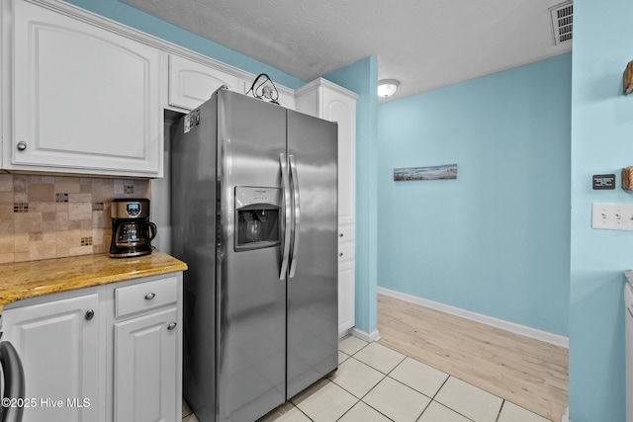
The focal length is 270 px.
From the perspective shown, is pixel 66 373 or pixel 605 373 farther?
pixel 605 373

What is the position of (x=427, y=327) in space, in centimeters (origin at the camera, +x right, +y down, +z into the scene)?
(113, 118, 276)

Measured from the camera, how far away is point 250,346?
1.49m

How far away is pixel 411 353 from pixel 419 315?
2.67 feet

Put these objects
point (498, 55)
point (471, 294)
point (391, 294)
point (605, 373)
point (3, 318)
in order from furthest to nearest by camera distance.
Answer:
point (391, 294), point (471, 294), point (498, 55), point (605, 373), point (3, 318)

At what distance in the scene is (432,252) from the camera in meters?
3.23

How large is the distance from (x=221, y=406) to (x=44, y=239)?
139 cm

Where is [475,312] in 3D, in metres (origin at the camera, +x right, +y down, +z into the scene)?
(1.71, 1.10, 2.93)

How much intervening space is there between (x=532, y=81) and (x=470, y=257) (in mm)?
1801

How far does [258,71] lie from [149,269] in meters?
2.02

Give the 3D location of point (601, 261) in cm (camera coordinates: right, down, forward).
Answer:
(154, 27, 147)

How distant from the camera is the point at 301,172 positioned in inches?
67.8

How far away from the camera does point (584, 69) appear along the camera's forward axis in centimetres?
150

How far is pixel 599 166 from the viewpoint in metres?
1.47

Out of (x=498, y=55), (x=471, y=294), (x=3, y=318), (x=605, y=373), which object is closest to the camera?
(x=3, y=318)

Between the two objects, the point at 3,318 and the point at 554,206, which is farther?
the point at 554,206

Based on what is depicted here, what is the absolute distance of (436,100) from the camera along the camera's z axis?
10.4 feet

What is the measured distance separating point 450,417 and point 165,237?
7.24ft

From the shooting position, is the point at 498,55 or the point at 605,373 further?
the point at 498,55

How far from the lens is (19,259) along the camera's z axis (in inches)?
59.9

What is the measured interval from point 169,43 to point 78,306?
1.57 meters

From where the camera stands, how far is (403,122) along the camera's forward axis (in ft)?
11.4

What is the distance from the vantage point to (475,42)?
2.26 m
